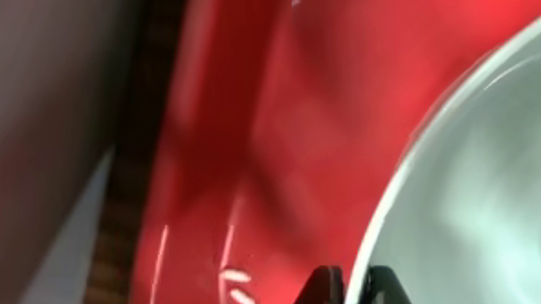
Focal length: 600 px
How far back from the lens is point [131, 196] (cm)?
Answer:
Point [131, 196] sits about 13.2 centimetres away.
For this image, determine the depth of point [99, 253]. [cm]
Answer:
That's 13.6 centimetres.
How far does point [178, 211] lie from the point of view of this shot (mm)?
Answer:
It's roughly 123 millimetres from the lens.
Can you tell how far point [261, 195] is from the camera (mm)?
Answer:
Point [261, 195] sits about 128 millimetres away.
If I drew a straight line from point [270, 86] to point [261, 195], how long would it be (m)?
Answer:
0.023 metres
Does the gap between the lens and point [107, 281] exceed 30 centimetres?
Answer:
no
